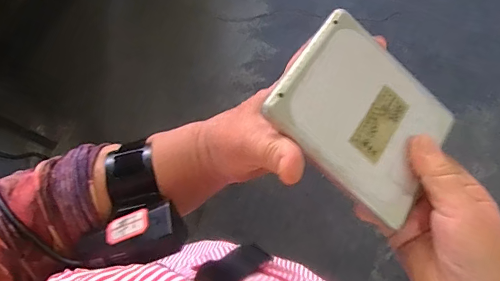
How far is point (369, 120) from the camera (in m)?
0.27
